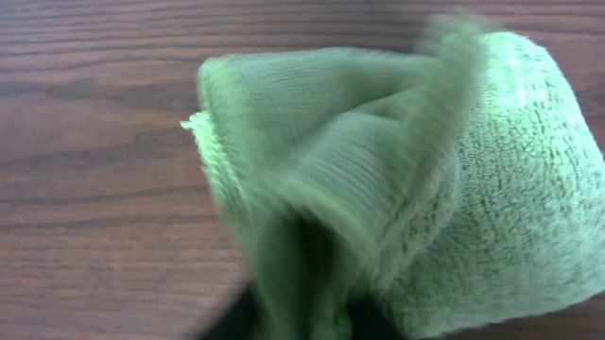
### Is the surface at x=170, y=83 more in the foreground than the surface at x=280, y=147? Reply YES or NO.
NO

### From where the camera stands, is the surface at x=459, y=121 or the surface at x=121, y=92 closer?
the surface at x=459, y=121

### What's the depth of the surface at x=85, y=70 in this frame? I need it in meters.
0.188 meters

